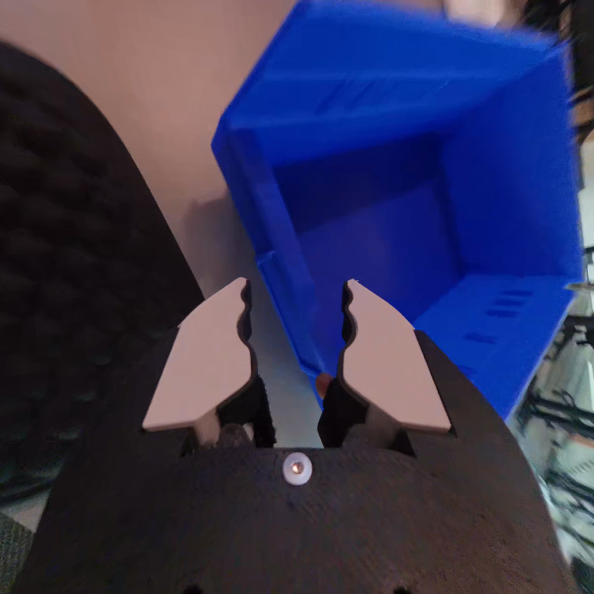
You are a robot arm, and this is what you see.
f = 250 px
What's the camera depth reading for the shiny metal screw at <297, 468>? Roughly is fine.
Approximately 0.05m.
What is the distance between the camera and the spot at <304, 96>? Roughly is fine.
Approximately 0.12m.
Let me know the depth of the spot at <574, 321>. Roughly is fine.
Approximately 1.77m.
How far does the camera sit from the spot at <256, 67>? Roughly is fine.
Approximately 0.09m.
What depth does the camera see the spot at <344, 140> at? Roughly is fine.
Approximately 0.19m.
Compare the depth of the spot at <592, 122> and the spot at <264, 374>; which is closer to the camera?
The spot at <264, 374>.
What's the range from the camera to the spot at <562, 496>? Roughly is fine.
Approximately 2.87m.
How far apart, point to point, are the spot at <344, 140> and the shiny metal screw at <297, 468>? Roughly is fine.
Approximately 0.21m.
